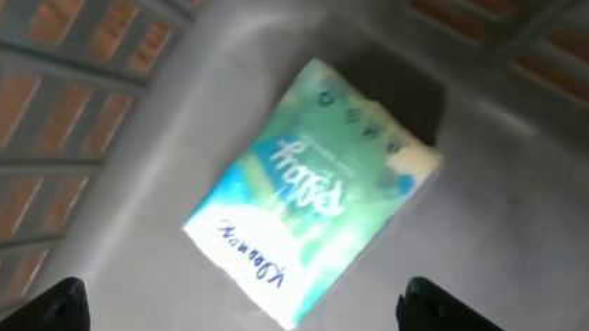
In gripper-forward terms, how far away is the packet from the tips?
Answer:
Approx. 0.053 meters.
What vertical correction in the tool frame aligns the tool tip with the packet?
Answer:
Up: 0.003 meters.
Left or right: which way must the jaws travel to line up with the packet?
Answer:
Right.
